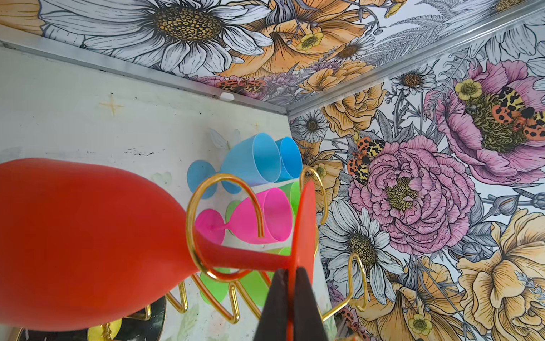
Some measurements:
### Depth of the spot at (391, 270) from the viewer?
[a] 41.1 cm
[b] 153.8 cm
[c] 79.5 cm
c

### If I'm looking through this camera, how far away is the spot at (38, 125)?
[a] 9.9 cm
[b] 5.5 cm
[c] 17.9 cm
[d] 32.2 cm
d

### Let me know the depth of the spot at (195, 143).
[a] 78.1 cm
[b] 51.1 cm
b

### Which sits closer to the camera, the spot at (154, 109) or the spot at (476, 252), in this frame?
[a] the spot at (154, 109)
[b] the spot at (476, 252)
a

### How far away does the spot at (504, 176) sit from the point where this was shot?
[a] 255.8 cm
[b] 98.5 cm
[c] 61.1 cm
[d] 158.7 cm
c

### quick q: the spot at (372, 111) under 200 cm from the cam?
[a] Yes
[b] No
a

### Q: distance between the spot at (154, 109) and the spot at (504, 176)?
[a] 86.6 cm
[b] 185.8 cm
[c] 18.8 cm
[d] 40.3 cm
a

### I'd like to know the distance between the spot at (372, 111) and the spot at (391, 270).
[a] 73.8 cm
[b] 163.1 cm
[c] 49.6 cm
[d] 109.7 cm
c

